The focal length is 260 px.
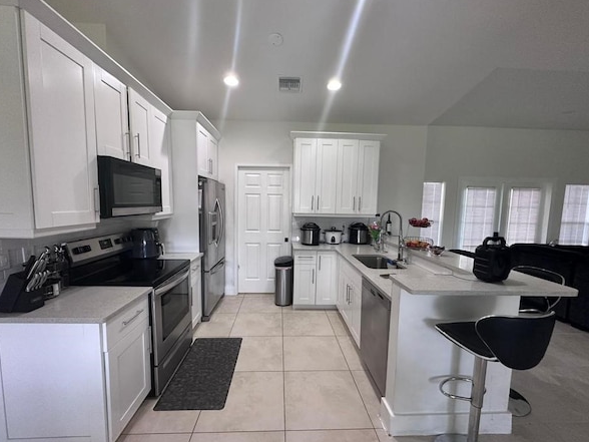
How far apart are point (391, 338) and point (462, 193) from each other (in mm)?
4083

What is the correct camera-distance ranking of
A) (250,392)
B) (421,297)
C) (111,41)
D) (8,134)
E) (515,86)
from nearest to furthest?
1. (8,134)
2. (421,297)
3. (250,392)
4. (111,41)
5. (515,86)

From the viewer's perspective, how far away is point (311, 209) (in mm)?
3954

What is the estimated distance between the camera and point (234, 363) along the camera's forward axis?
2.49m

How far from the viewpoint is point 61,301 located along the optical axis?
157cm

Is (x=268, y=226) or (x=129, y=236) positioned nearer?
(x=129, y=236)

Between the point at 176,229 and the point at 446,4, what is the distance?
351 cm

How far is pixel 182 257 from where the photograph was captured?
9.47ft

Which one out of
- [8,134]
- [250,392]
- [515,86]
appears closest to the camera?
[8,134]

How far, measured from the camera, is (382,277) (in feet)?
7.65

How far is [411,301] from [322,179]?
249cm

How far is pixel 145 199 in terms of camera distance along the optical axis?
230 cm

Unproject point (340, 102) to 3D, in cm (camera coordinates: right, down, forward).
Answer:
(66, -170, 385)

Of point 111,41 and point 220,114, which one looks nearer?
point 111,41

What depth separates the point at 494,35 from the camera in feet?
9.07

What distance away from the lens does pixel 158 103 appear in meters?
2.71

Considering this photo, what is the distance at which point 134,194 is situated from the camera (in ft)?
7.00

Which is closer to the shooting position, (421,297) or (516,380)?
(421,297)

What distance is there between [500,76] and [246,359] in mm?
4516

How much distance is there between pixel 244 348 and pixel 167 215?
1678mm

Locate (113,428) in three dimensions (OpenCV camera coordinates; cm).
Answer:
(-107, 123, 151)

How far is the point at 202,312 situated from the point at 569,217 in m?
6.73

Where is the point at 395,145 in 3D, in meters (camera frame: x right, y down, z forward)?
(1.67, -1.24, 4.42)
